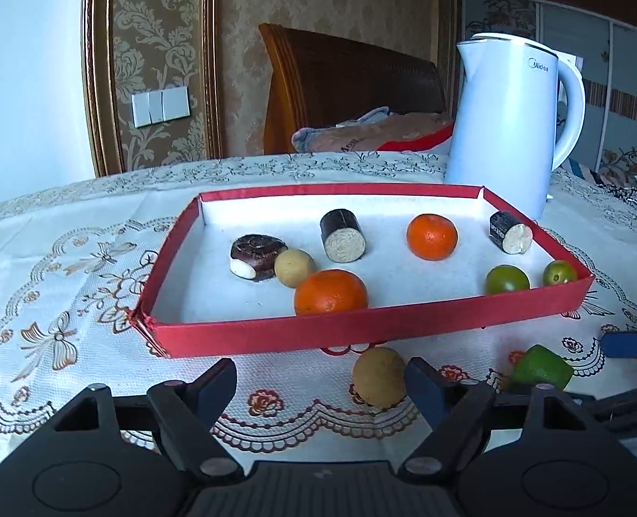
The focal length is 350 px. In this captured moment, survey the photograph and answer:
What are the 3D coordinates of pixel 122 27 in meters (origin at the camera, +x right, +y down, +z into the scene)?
(-0.488, -0.589, 0.627)

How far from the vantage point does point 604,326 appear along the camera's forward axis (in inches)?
8.25

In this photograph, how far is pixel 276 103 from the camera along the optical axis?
113.1cm

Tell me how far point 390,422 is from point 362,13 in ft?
6.197

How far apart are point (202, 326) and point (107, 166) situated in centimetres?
79.1

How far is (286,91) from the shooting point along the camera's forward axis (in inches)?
42.82

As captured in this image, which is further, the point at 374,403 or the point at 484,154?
the point at 484,154

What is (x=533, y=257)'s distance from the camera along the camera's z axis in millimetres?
290

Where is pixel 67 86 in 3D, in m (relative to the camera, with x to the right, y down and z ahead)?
(-0.599, -0.426, 0.599)

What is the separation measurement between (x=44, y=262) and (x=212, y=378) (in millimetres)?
306

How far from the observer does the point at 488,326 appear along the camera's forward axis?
0.216m

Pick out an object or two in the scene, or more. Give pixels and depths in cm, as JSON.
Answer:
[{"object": "tablecloth", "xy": [45, 297], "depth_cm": 23.4}, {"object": "brown round fruit", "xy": [378, 376], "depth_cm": 15.8}]

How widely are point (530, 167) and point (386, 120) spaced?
1.146 metres

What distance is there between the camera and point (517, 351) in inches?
7.70

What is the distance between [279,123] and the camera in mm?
1159

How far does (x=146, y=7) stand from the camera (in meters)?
0.653

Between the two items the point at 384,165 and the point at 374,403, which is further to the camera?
the point at 384,165

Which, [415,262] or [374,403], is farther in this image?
[415,262]
